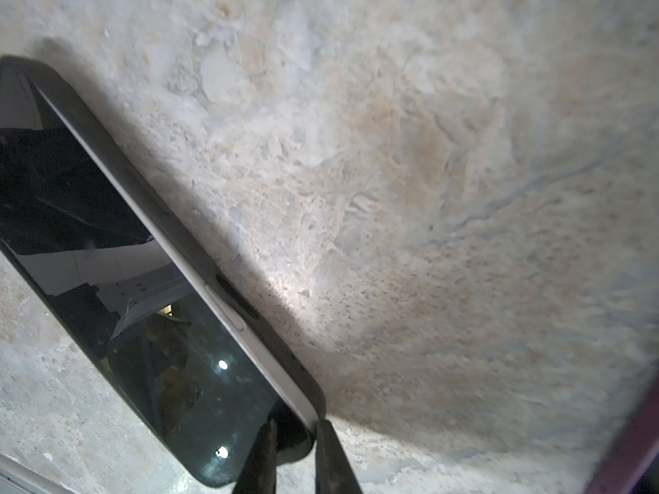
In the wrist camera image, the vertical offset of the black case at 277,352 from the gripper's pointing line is 23 mm up.
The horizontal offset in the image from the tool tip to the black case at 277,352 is 3 mm to the left.
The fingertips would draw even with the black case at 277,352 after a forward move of 13 mm.
